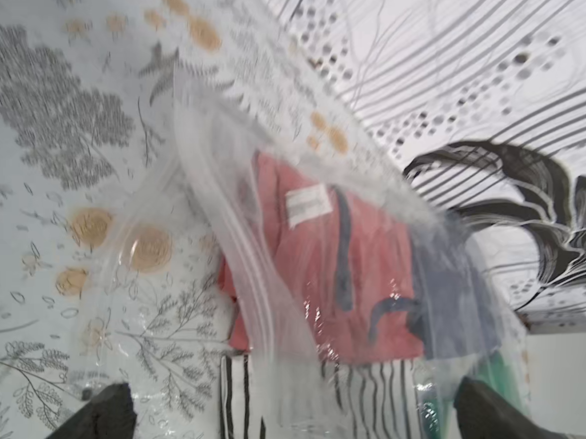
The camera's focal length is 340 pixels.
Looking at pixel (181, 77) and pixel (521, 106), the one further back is pixel (521, 106).
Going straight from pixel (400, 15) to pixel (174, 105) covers thirty centimetres.
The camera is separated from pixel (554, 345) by sixty-seven centimetres.
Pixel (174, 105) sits thirty-two centimetres from the camera.
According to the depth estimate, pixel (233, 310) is thirty-one centimetres from the camera.
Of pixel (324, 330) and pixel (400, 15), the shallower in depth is pixel (324, 330).
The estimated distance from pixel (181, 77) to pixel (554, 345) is eighty centimetres.
